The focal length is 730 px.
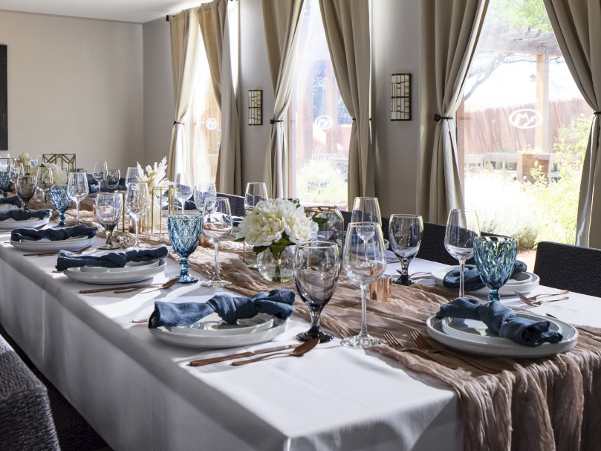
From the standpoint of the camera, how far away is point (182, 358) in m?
1.31

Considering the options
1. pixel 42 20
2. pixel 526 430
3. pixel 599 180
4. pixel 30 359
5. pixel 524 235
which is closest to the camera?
pixel 526 430

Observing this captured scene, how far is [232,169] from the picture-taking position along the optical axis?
26.4ft

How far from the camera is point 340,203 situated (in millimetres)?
6710

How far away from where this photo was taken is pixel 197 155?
9.18 meters

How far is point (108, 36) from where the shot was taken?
10.0m

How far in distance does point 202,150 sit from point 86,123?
1.97 m

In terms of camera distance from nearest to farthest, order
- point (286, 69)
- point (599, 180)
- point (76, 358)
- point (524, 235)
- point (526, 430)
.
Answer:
point (526, 430) < point (76, 358) < point (599, 180) < point (524, 235) < point (286, 69)

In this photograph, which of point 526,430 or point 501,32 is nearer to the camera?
point 526,430

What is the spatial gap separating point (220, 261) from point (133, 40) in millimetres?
8613

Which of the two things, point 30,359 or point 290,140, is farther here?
point 290,140

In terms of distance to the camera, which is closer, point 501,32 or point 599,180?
point 599,180

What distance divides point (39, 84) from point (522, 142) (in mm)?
6818

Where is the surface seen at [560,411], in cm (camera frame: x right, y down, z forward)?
(45, 32, 126)

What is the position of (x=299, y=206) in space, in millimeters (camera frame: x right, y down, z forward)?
(-4, -49, 1917)

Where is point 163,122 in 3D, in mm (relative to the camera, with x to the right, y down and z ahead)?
(-1866, -1401, 9918)

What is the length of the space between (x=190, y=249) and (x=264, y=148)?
18.9ft

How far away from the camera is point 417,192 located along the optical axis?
557cm

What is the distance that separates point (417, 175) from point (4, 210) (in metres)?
3.17

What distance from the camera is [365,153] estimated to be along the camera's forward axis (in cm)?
603

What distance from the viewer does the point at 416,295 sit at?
183 centimetres

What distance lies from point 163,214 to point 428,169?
268cm

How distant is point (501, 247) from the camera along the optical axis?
159 centimetres
